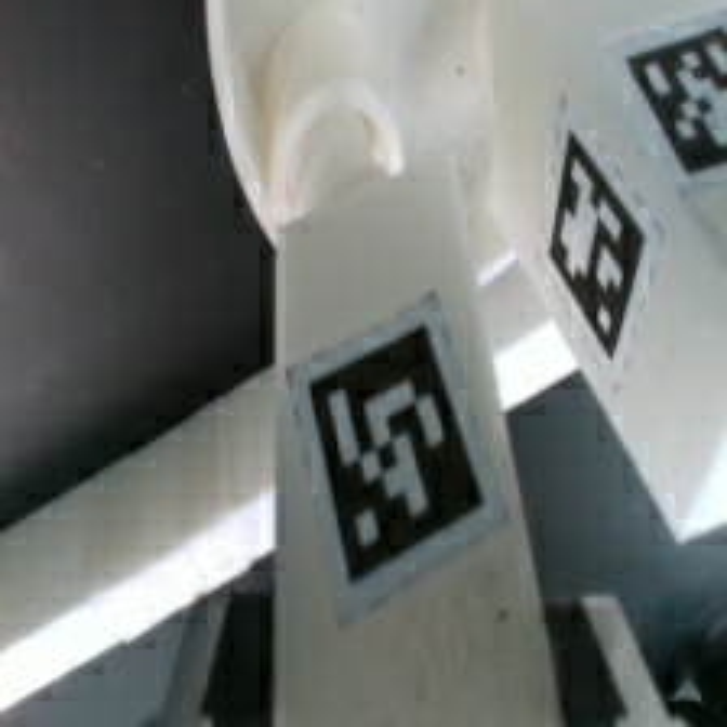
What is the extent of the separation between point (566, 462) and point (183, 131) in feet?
0.681

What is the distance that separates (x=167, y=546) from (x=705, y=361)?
0.157 meters

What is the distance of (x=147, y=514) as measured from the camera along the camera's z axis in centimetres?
18.2

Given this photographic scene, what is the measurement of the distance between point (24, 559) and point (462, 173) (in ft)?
0.576

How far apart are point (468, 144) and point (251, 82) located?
2.57 inches

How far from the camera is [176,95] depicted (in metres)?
0.139

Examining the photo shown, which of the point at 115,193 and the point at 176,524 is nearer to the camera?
the point at 115,193

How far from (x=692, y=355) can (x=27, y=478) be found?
0.683 feet

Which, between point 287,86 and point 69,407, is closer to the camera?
point 287,86

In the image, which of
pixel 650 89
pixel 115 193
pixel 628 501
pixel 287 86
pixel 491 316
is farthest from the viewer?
pixel 628 501

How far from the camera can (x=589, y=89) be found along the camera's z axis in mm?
100

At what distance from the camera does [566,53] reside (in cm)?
10.4

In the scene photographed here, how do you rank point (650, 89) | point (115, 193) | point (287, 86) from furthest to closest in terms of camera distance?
point (115, 193)
point (287, 86)
point (650, 89)

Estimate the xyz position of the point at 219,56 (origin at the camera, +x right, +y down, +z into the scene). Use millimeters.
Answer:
(-31, -35, 107)

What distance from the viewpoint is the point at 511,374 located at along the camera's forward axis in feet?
0.558

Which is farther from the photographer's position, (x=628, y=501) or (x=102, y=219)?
(x=628, y=501)

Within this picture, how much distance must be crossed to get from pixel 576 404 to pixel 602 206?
156 mm

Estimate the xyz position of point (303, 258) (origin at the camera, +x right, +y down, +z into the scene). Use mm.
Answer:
(-11, -9, 86)

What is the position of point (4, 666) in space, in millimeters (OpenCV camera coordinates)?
(-129, 62, 181)

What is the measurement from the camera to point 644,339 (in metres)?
0.097

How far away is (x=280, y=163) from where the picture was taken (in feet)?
0.393

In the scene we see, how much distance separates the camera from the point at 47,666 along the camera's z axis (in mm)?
185

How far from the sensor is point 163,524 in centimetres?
17.8
